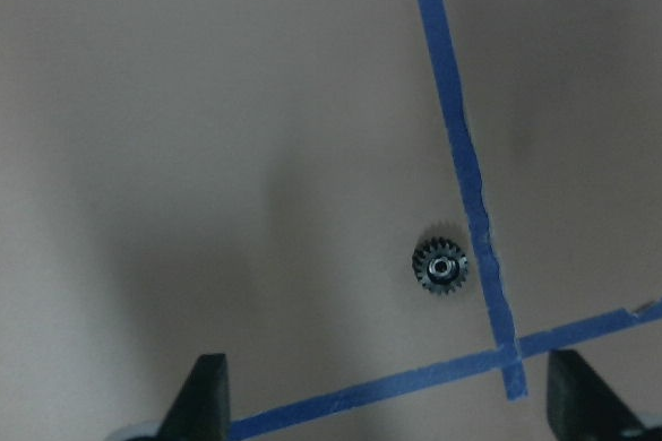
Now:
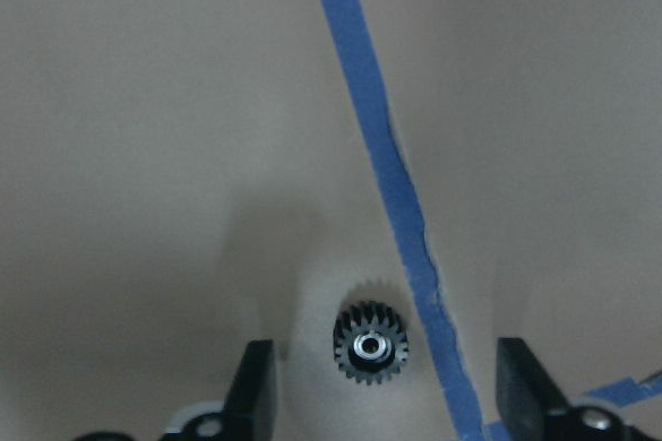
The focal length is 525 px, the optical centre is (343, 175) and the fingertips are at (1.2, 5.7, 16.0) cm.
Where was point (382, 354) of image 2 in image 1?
[449, 273]
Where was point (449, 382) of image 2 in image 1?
[493, 303]
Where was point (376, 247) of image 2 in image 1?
[446, 197]
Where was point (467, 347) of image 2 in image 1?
[507, 277]
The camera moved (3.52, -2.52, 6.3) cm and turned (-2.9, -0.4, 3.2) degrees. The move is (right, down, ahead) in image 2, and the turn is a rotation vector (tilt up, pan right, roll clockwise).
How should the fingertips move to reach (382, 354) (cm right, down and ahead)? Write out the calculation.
Match in image 1: (449, 273)
Lens distortion: small
With the camera's turn undone = (449, 273) rotated by (2.9, 0.4, -3.2) degrees = (457, 240)
Disparity in y = 240 - 354 = -114 px
Pixels from centre = 240 - 175 = 65 px
Depth = (focal length × move down - pixels from centre × move ahead) / disparity = (525 × (-2.52) - 65 × 6.3) / (-114) = (-1323 - 409.5) / (-114) = -1732.5 / (-114) = 15.2 cm
Right of the camera = (x - centre x) × depth / focal length = (382 - 343) × 15.2 / 525 = 1.1 cm
Down from the camera = (y - centre y) × depth / focal length = (354 - 175) × 15.2 / 525 = 5.2 cm
Offset = (right, down, depth) - fingertips = (1.1, 5.2, 15.2) - (1.2, 5.7, 16.0) = (-0.1, -0.5, -0.8) cm
Would closing now pinch that exact spot? yes
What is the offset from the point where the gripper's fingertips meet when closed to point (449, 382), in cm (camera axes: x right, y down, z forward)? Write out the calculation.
Match in image 1: (493, 303)
Lens distortion: small
With the camera's turn undone = (493, 303) rotated by (2.9, 0.4, -3.2) degrees = (501, 267)
Disparity in y = 267 - 382 = -115 px
Pixels from centre = 267 - 175 = 92 px
Depth = (focal length × move down - pixels from centre × move ahead) / disparity = (525 × (-2.52) - 92 × 6.3) / (-115) = (-1323 - 579.6) / (-115) = -1902.6 / (-115) = 16.5 cm
Right of the camera = (x - centre x) × depth / focal length = (449 - 343) × 16.5 / 525 = 3.3 cm
Down from the camera = (y - centre y) × depth / focal length = (382 - 175) × 16.5 / 525 = 6.5 cm
Offset = (right, down, depth) - fingertips = (3.3, 6.5, 16.5) - (1.2, 5.7, 16.0) = (2.1, 0.8, 0.5) cm
Would closing now pinch that exact spot? maybe
